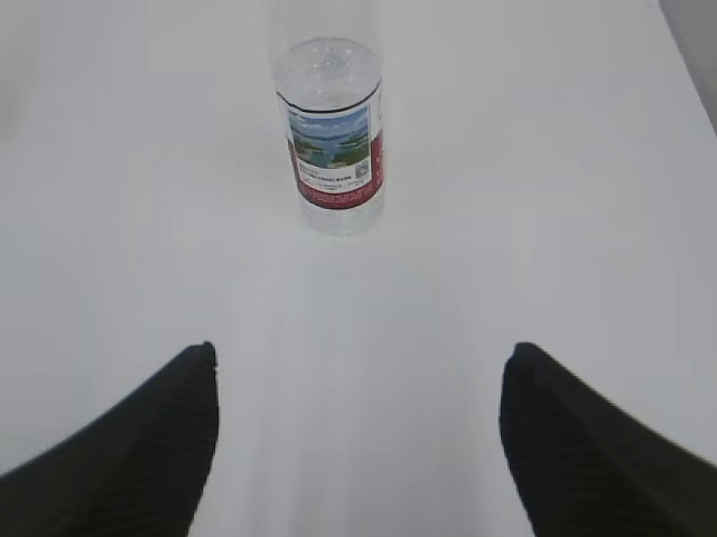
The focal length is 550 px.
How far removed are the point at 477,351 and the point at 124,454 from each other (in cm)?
29.1

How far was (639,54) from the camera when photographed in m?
0.49

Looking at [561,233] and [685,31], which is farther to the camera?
[685,31]

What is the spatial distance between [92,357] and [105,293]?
0.151 feet

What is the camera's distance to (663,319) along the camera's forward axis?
1.156 ft

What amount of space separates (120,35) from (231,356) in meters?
0.36

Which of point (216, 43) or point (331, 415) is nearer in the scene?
point (331, 415)

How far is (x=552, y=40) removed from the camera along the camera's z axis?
1.654 feet

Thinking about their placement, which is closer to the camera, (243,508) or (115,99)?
(243,508)

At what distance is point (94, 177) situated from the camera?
43.4cm

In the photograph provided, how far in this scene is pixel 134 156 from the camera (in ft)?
1.46

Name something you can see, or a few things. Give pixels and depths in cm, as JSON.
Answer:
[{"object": "bottle", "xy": [333, 139], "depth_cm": 32.0}]

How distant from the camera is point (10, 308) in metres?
0.37

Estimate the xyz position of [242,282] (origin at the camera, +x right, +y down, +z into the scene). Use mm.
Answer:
(-82, 23, 379)

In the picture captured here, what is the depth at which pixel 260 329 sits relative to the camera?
359 mm

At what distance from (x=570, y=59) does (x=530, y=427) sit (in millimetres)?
462

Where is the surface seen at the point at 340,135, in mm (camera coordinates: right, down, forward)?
(-12, -65, 319)

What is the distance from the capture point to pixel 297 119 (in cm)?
31.5
